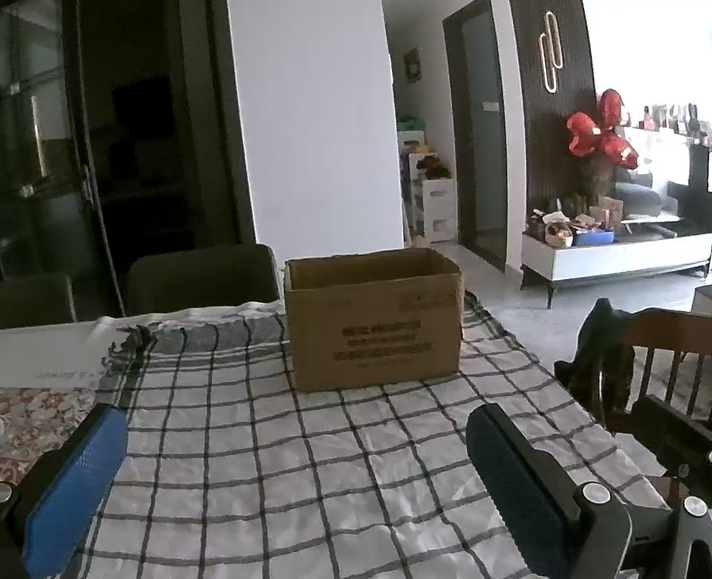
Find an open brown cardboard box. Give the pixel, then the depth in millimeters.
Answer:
(374, 320), 517 millimeters

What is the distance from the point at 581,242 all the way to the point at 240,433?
2.374 m

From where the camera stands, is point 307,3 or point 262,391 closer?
point 262,391

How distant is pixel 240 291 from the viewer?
0.888 metres

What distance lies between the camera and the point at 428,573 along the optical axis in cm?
28.4

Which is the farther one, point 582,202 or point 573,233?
point 582,202

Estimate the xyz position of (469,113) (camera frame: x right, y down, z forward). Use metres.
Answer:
(1.044, -1.531, 3.316)

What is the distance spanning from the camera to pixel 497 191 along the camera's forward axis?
304.5cm

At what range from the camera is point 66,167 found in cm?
140.2

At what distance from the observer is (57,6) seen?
1.120 metres

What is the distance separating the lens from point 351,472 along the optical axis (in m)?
0.408

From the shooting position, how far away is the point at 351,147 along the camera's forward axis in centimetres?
151.1

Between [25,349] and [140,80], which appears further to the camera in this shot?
[140,80]

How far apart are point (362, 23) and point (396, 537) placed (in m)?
1.607

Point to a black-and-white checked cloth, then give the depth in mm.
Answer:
(302,478), 401 mm

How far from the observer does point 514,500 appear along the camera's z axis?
0.084m

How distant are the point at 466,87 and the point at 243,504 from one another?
364.4 cm

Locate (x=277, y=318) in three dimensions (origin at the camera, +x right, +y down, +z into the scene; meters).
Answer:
(-0.150, 0.056, 0.784)

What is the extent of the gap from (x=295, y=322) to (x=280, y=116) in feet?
3.795
